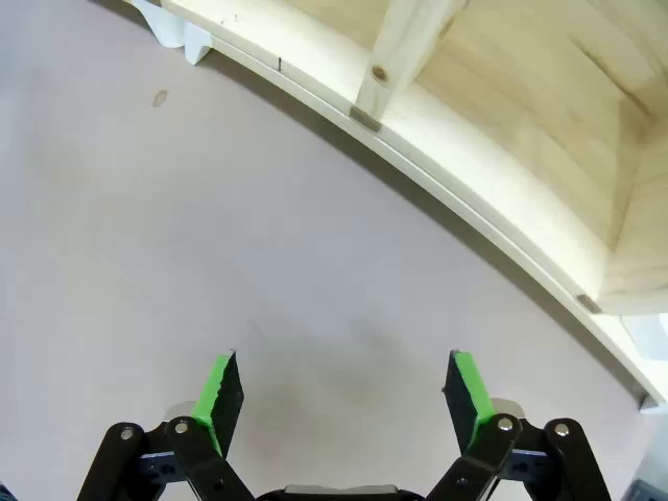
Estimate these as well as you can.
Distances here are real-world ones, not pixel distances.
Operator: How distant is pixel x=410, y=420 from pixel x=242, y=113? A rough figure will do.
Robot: 26 centimetres
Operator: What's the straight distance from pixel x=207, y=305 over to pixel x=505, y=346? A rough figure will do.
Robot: 22 centimetres
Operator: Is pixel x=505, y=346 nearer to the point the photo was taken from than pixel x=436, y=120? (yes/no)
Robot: No
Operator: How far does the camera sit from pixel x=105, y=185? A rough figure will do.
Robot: 25 centimetres
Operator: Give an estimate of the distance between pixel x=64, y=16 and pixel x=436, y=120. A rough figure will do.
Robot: 39 centimetres
